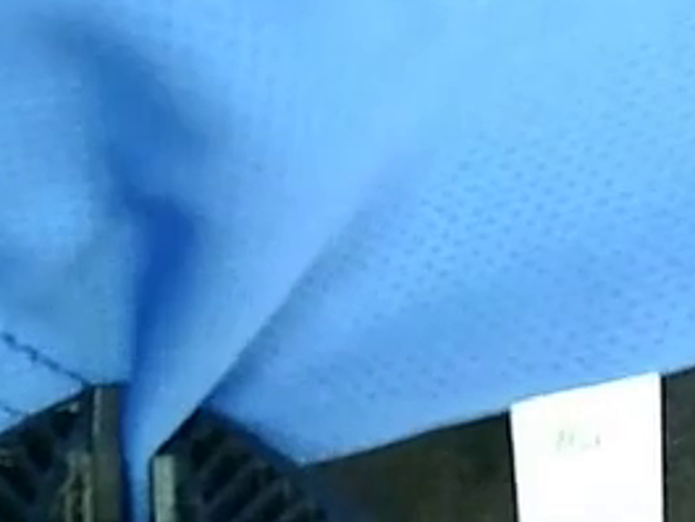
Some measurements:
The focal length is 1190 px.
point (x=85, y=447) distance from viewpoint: 0.12 m.
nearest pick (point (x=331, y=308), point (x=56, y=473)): Point (x=56, y=473).
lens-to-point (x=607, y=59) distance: 0.13 m.
